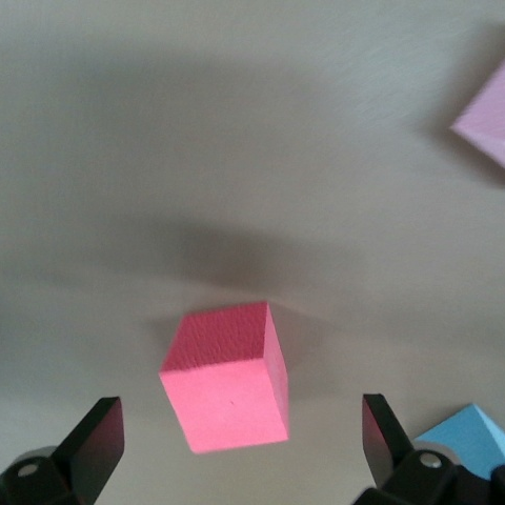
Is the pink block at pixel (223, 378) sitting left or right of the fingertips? left
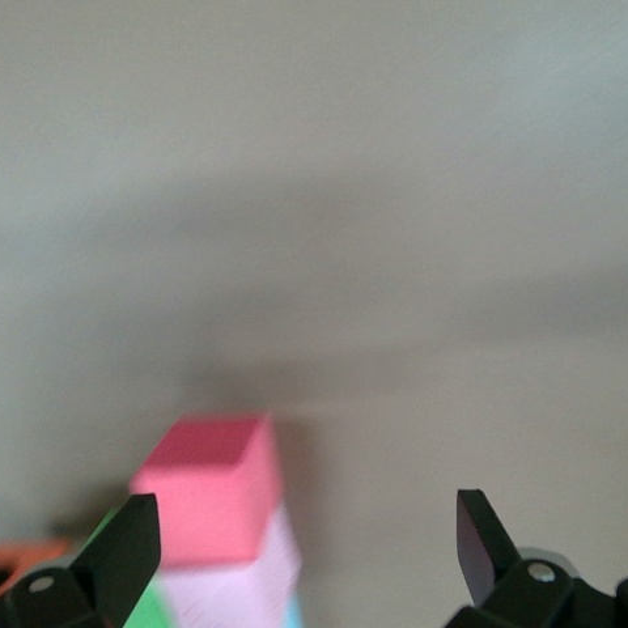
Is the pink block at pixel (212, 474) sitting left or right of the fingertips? left
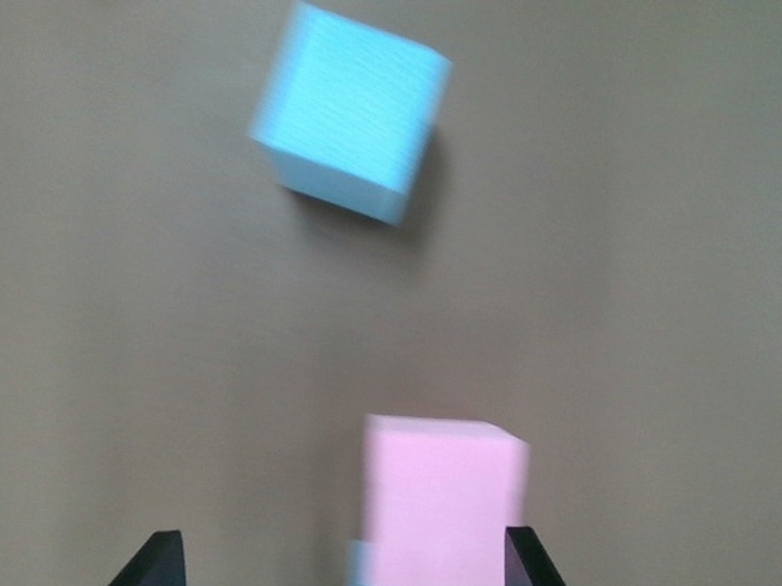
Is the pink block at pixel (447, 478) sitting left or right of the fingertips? right
